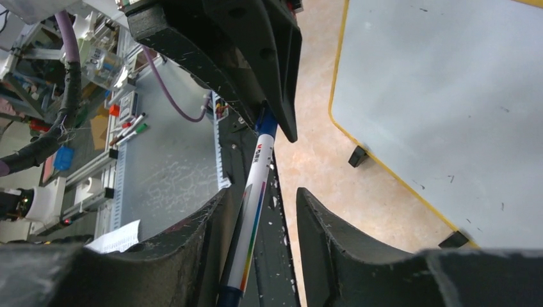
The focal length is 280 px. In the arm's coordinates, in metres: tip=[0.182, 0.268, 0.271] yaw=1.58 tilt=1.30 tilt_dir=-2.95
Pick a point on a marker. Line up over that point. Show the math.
Marker: at (242, 244)
Going straight down, the gripper lands at: (264, 193)
Gap right in the picture ≈ 0.005 m (measured in the arm's xy plane; from this camera angle, the point appears left of the landing spot)
Gap up in the picture ≈ -0.028 m
Picture right, in the arm's axes = (cos(yaw), sin(yaw)) = (cos(1.58), sin(1.58)) = (-0.009, 1.000)
Picture up, in the arm's axes = (-sin(yaw), cos(yaw)) = (-1.000, -0.009)
Move = gap right · picture right + gap up · picture up = 0.005 · (-0.009, 1.000) + (-0.028) · (-1.000, -0.009) = (0.028, 0.005) m
New position = tip + move = (0.182, 0.268) + (0.028, 0.005) = (0.210, 0.273) m
Length of the move = √(0.028² + 0.005²) = 0.028 m
Lined up to begin with (within 0.02 m)? 0.028 ≥ 0.02, so no
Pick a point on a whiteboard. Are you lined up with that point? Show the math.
Whiteboard: at (438, 100)
Going straight down, the gripper lands at: (264, 193)
Gap right in the picture ≈ 0.094 m
Gap up in the picture ≈ 0.099 m
Picture right, in the arm's axes = (cos(yaw), sin(yaw)) = (cos(1.58), sin(1.58)) = (-0.009, 1.000)
Picture up, in the arm's axes = (-sin(yaw), cos(yaw)) = (-1.000, -0.009)
Move = gap right · picture right + gap up · picture up = 0.094 · (-0.009, 1.000) + 0.099 · (-1.000, -0.009) = (-0.100, 0.093) m
New position = tip + move = (0.182, 0.268) + (-0.100, 0.093) = (0.082, 0.361) m
Length of the move = √((-0.100)² + 0.093²) = 0.137 m
Lined up (within 0.02 m)? 0.137 ≥ 0.02, so no
